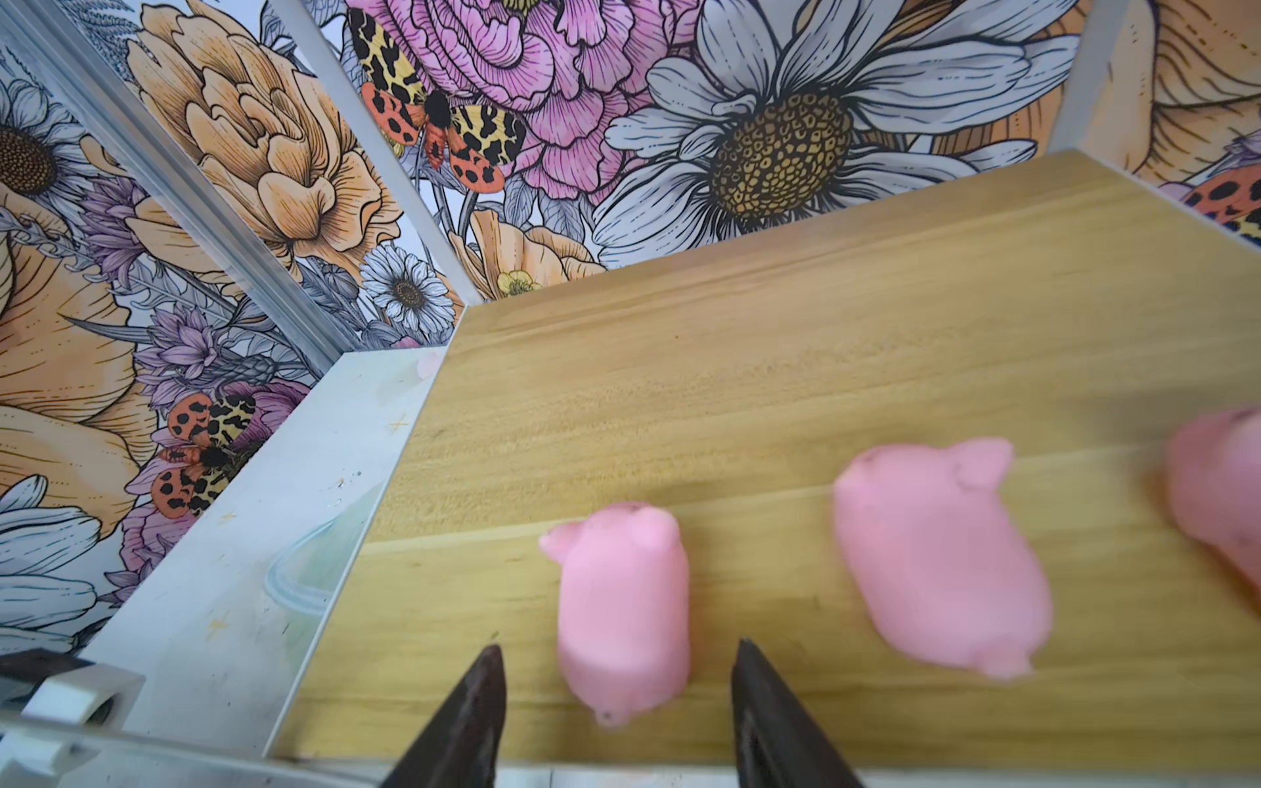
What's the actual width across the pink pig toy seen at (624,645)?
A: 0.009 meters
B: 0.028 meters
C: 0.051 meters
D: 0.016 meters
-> B: 0.028 meters
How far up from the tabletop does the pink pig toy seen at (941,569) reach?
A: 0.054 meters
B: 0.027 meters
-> B: 0.027 meters
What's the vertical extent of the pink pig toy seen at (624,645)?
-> 0.028 meters
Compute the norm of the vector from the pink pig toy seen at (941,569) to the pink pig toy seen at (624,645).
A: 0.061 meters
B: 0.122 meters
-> A: 0.061 meters
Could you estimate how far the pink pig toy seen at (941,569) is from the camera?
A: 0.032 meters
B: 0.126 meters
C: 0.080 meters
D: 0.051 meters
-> C: 0.080 meters
